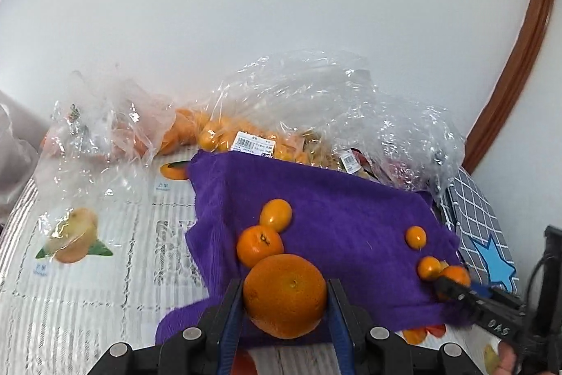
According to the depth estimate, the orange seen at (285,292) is 4.0 inches from the camera.
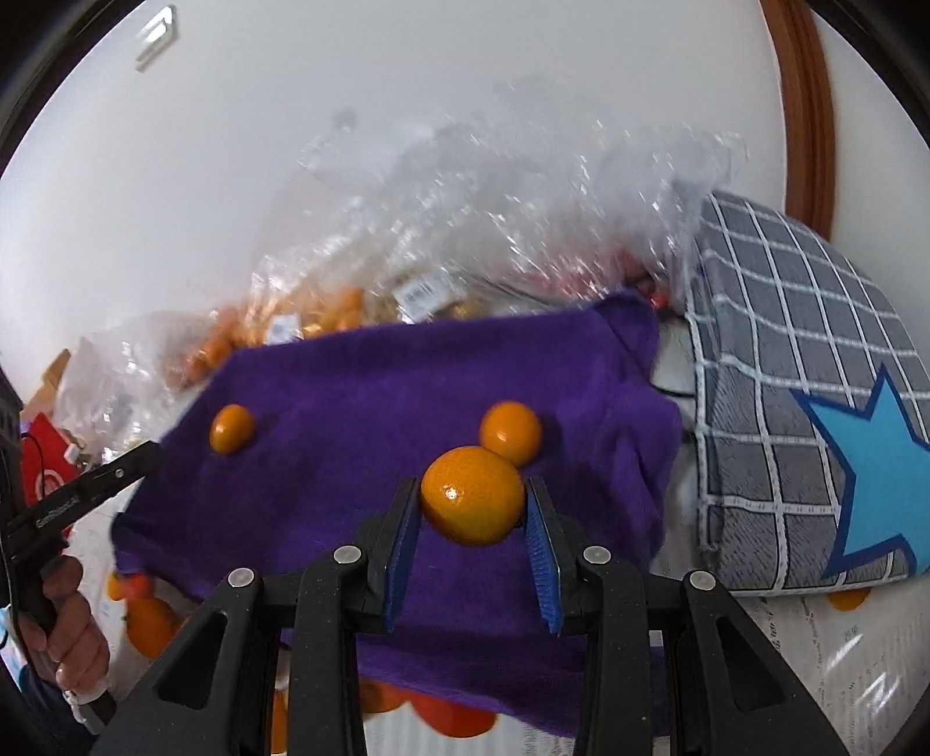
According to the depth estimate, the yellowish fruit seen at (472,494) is 4.1 inches from the camera.
